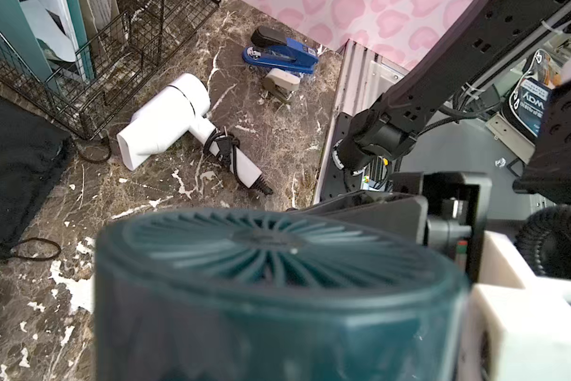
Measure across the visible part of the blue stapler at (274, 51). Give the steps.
True span ≈ 13.3 cm
Opposite edges: (252, 43), (313, 66)
Span in the image = √((313 − 252)² + (66 − 43)²) = 65 px
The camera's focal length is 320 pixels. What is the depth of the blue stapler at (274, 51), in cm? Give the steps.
Distance = focal length × true span ÷ span in the image = 320 × 13.3 ÷ 65 = 65.5 cm
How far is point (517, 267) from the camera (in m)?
0.107
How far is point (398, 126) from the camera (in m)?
0.463
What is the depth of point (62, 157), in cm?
45.4
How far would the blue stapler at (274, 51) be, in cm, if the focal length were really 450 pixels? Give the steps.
Distance = focal length × true span ÷ span in the image = 450 × 13.3 ÷ 65 = 92.1 cm
